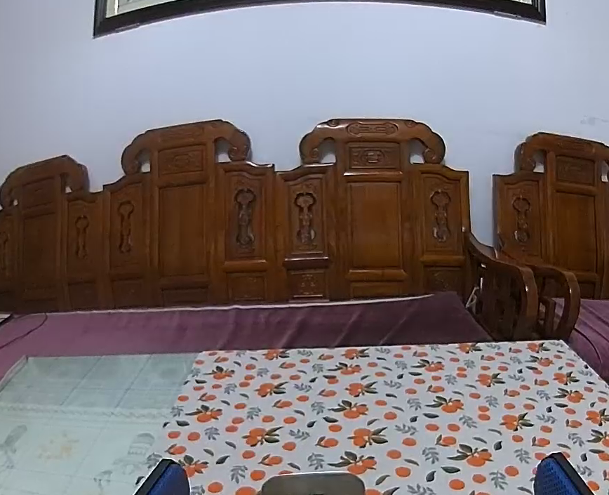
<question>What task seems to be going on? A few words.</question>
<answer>Unclear; perhaps approaching a table</answer>
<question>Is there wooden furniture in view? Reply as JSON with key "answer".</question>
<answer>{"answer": "yes"}</answer>
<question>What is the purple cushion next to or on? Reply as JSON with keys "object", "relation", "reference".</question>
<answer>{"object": "purple cushion", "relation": "on", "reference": "wooden bench"}</answer>
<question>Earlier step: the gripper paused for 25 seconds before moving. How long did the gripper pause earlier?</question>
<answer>The gripper paused for 25 seconds.</answer>
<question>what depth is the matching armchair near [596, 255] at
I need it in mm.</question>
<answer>1457mm.</answer>
